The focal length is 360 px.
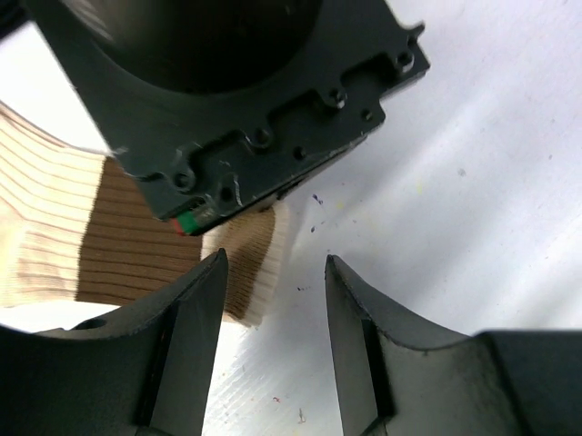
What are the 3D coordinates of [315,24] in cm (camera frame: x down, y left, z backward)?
(-4.5, -0.6, -8.1)

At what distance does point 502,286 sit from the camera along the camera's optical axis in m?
0.173

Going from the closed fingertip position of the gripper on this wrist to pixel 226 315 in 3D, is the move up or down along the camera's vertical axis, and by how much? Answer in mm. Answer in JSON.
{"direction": "down", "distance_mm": 29}

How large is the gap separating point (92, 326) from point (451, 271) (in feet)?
0.522

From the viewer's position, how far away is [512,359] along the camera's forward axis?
0.105 ft

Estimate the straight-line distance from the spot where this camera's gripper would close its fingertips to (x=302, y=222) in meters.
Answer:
0.040

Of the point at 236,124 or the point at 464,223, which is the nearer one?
the point at 236,124

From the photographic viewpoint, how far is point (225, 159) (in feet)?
0.275

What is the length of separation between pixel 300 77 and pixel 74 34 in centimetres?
4.9

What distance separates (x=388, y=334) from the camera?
0.069m

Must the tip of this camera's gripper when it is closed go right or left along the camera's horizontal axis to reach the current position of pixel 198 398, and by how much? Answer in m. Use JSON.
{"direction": "left", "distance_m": 0.022}

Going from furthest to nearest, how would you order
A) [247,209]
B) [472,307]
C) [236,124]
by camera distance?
[472,307] > [247,209] > [236,124]

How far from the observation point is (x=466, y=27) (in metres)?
0.188

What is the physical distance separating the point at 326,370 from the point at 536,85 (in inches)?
7.11

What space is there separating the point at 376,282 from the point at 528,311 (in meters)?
0.075

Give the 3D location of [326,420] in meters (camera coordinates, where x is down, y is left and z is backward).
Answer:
(0.098, -0.018, -0.173)

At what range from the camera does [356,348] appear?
8.2 cm

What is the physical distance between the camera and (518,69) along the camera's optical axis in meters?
0.183

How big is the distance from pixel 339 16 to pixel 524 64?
0.153m

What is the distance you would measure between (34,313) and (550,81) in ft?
0.978

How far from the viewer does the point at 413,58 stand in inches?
3.42

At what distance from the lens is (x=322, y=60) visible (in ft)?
0.271

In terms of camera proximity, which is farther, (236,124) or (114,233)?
(114,233)

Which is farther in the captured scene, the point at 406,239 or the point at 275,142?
the point at 406,239

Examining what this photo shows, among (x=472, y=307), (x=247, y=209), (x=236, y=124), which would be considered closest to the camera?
(x=236, y=124)

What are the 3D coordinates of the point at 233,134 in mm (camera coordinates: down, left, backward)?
(-20, 13, -82)

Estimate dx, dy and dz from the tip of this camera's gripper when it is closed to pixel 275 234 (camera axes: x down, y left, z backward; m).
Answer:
(-0.010, 0.001, -0.029)
